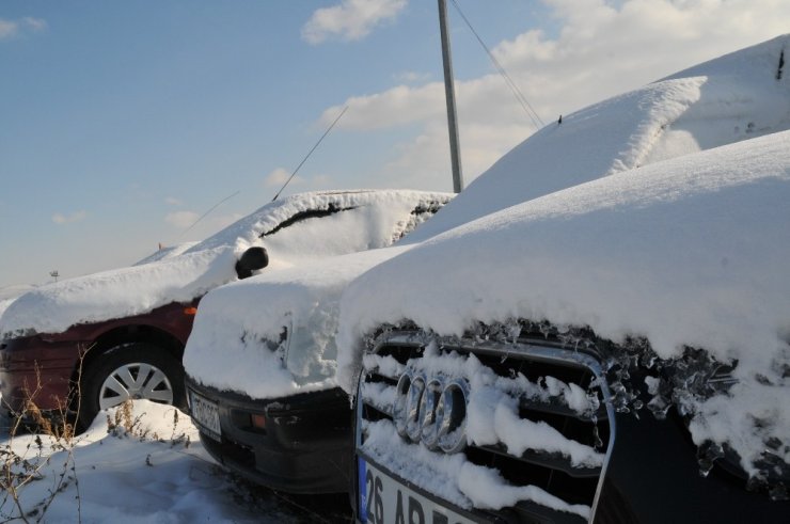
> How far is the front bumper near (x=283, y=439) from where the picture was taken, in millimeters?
3754
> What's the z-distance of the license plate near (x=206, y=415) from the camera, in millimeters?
4264
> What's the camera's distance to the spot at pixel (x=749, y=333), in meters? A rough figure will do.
2.20
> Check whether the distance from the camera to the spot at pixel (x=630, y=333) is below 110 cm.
no
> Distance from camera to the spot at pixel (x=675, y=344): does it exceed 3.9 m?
no
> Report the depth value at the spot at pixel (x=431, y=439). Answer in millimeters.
2737
